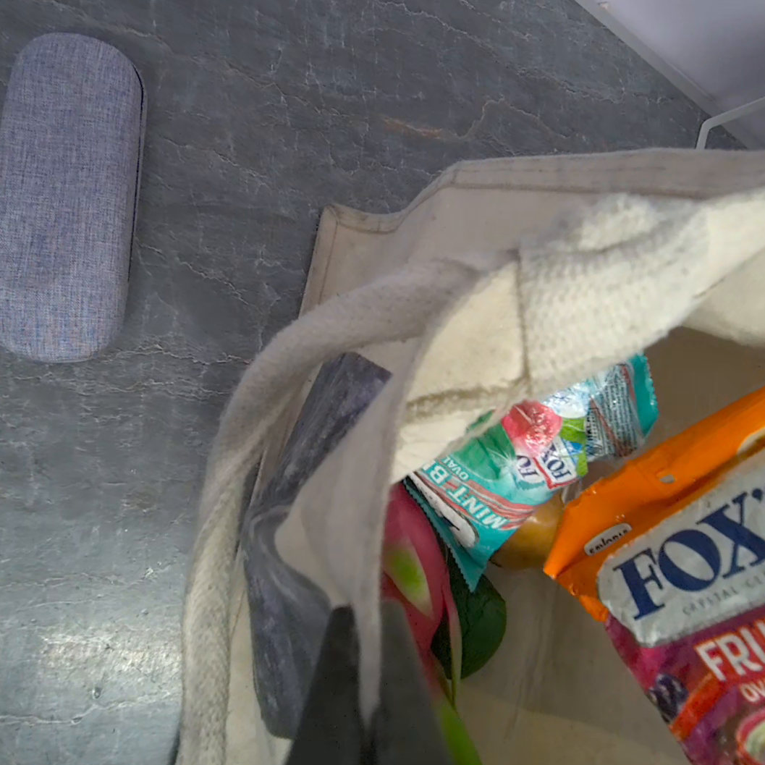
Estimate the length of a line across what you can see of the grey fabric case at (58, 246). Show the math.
Actual size ~ 15.9 cm
Endpoints: (46, 361), (81, 35)
Apparent size = sqrt((81 - 46)**2 + (361 - 35)**2) = 328 px
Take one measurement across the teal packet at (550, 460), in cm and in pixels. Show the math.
Actual size ~ 12.0 cm
Endpoints: (439, 533), (654, 392)
Apparent size = sqrt((654 - 439)**2 + (533 - 392)**2) = 257 px
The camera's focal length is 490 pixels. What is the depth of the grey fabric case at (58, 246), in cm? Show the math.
Depth = focal length * actual size / apparent size = 490 * 15.9 / 328 = 23.8 cm
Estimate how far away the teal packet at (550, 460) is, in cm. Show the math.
Depth = focal length * actual size / apparent size = 490 * 12.0 / 257 = 22.9 cm
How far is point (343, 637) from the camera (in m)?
0.081
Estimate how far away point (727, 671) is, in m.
0.161
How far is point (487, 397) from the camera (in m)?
0.091
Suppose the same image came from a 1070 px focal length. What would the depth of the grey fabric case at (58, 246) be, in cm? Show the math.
Depth = focal length * actual size / apparent size = 1070 * 15.9 / 328 = 51.9 cm
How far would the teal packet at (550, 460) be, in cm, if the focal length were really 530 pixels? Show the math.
Depth = focal length * actual size / apparent size = 530 * 12.0 / 257 = 24.7 cm
